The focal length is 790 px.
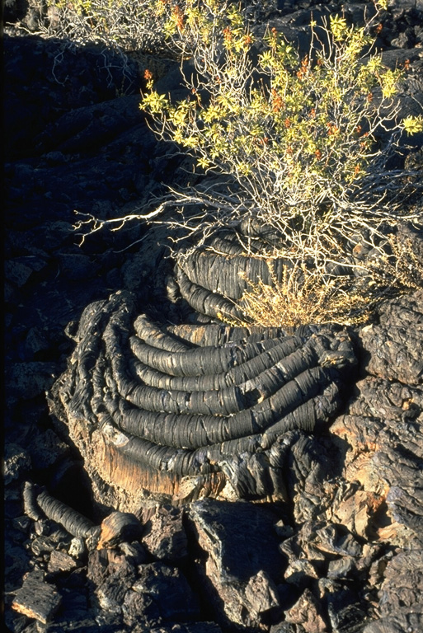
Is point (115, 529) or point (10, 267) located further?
point (10, 267)

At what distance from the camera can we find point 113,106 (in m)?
8.23

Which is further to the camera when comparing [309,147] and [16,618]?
[309,147]

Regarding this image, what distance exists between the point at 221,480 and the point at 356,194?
2.60 meters

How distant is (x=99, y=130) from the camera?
791 cm

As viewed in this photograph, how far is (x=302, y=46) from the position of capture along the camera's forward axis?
8875mm

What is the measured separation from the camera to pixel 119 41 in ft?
30.0

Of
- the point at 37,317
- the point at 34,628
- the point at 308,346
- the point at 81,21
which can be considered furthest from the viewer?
the point at 81,21

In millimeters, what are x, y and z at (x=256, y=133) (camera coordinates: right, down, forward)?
(314, -1271, 5469)

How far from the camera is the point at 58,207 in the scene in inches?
270

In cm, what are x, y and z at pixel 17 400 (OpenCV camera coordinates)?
(-133, 58, 541)

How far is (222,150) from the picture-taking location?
5.63 metres

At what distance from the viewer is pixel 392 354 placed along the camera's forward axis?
4613 millimetres

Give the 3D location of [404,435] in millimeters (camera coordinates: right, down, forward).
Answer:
(1042, 644, 4266)

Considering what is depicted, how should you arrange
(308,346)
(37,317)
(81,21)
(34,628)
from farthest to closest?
1. (81,21)
2. (37,317)
3. (308,346)
4. (34,628)

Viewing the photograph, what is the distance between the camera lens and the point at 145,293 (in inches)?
240

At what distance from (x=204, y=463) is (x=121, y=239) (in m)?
2.62

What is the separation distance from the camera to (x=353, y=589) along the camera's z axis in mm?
3812

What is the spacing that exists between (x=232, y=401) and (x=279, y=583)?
1094 millimetres

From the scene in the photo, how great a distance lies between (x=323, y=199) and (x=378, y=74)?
3.37ft

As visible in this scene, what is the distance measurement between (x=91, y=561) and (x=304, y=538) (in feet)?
3.78

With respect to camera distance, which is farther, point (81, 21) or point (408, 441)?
point (81, 21)

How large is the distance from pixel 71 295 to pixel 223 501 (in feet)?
7.98
